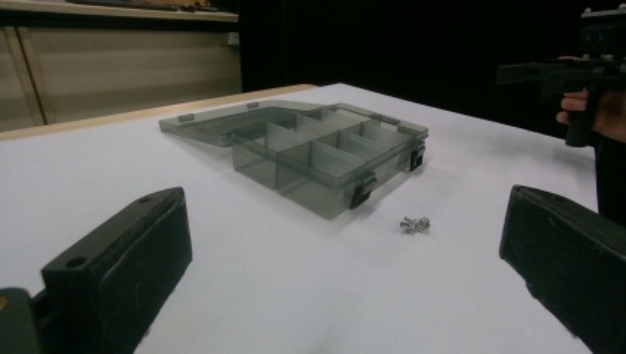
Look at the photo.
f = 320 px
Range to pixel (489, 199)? It's about 0.33 m away.
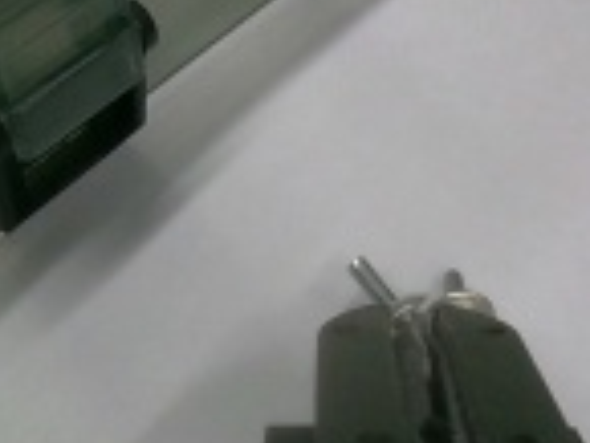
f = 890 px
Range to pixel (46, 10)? It's about 0.10 m away.
